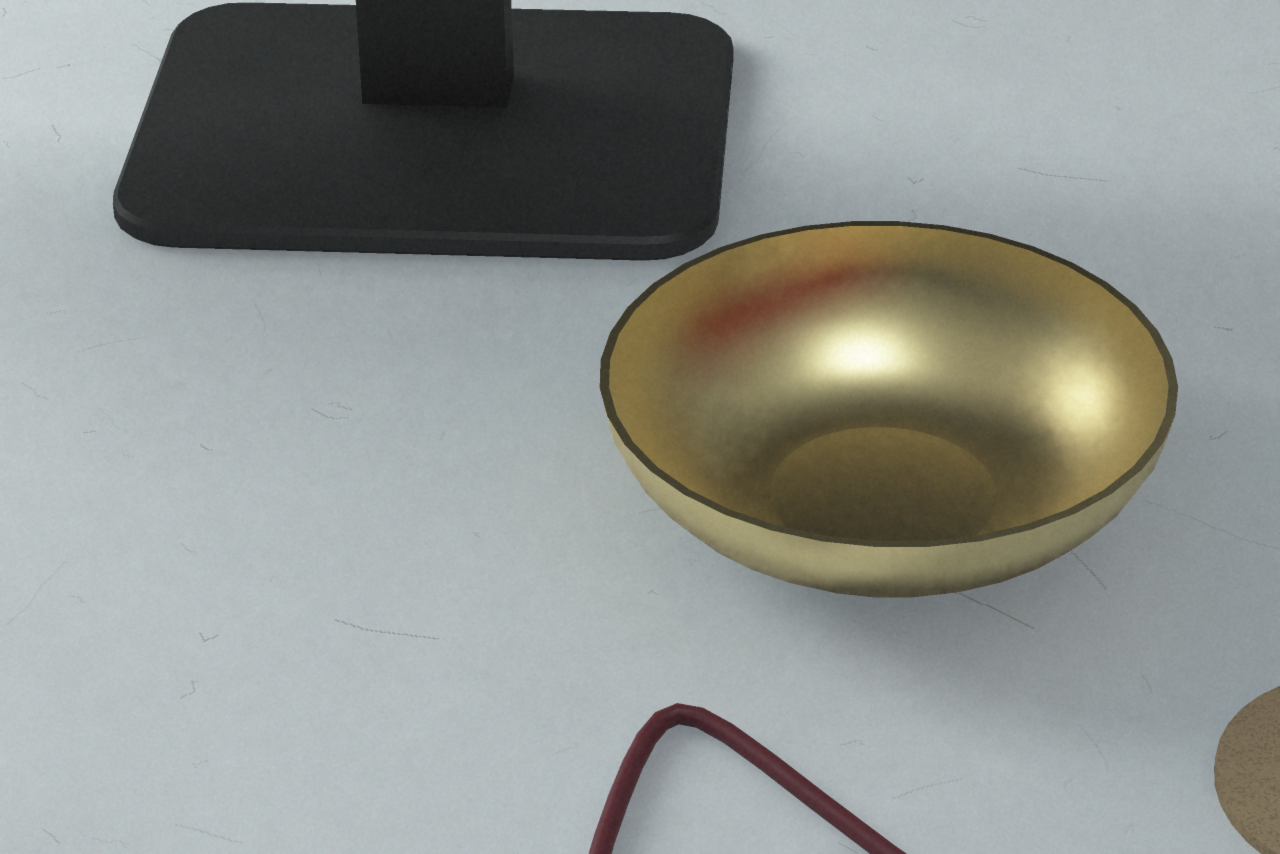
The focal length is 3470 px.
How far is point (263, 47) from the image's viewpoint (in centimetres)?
134.5

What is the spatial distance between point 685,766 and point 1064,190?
35.0 cm

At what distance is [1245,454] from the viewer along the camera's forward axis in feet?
3.73

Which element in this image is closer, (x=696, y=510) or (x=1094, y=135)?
(x=696, y=510)

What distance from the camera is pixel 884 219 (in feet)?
4.12

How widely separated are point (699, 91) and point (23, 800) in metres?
0.44

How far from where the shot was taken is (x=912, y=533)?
109.6 centimetres

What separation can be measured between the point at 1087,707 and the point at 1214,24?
429 mm

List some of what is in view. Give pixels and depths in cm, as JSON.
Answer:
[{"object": "bowl", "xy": [887, 404], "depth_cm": 115.2}]

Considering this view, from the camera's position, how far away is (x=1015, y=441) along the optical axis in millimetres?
1133

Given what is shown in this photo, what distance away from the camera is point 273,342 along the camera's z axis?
3.921 feet

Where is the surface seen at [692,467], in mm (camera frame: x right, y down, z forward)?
(17, 13, 1113)

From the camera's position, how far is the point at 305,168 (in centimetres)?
127.0

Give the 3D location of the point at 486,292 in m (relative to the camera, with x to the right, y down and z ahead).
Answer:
(-0.054, -0.047, 1.220)

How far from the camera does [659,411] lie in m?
1.12

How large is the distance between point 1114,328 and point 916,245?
0.08m

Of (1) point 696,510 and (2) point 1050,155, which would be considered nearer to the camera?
(1) point 696,510

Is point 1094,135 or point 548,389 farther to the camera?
point 1094,135
